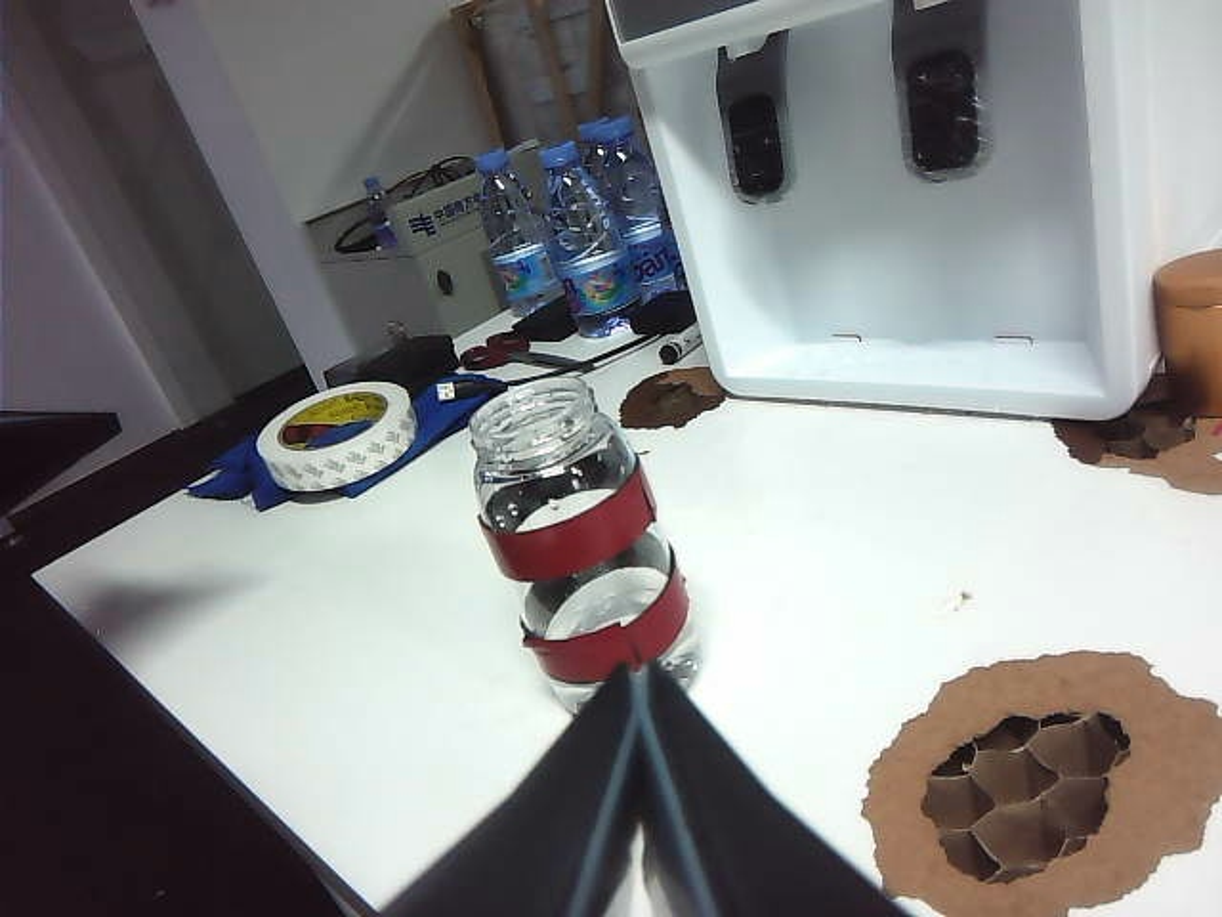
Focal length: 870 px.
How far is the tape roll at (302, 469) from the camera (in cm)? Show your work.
Actual size ~ 11.4 cm
Edges: (263, 462), (413, 412)
Apparent size = sqrt((413 - 263)**2 + (462 - 412)**2) = 158 px
Depth = focal length * actual size / apparent size = 870 * 11.4 / 158 = 62.8 cm
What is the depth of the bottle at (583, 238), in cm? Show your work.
Actual size ~ 15.9 cm
Edges: (552, 148), (615, 329)
Apparent size = sqrt((615 - 552)**2 + (329 - 148)**2) = 192 px
Depth = focal length * actual size / apparent size = 870 * 15.9 / 192 = 72.0 cm
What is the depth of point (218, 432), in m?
3.97
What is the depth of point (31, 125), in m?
3.52
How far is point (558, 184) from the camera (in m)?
0.74
